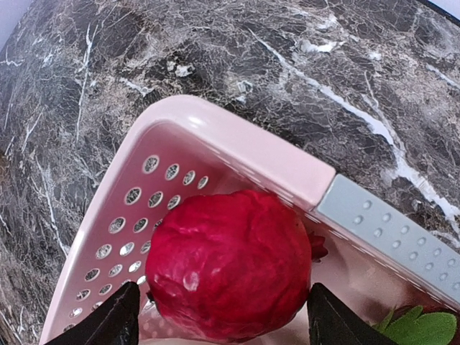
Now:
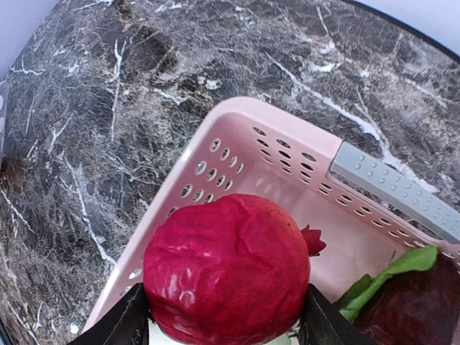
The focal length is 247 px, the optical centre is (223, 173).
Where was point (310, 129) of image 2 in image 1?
[283, 149]
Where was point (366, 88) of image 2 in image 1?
[376, 74]
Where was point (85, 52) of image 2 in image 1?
[60, 40]
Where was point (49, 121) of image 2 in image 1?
[23, 116]
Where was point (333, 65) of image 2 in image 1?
[334, 43]
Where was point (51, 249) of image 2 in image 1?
[26, 254]
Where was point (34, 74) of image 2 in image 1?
[14, 65]
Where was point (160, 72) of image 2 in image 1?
[128, 59]
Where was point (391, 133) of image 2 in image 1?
[408, 135]
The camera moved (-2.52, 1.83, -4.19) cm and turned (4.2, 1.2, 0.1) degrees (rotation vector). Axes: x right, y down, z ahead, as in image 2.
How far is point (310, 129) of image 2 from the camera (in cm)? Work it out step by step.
Same point in image 1: (283, 149)
Lens distortion: too large to triangulate
Depth by eye ≈ 10.7 cm
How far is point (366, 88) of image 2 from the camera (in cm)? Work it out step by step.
Same point in image 1: (376, 74)
Lens distortion: too large to triangulate
Depth by eye ≈ 18.2 cm
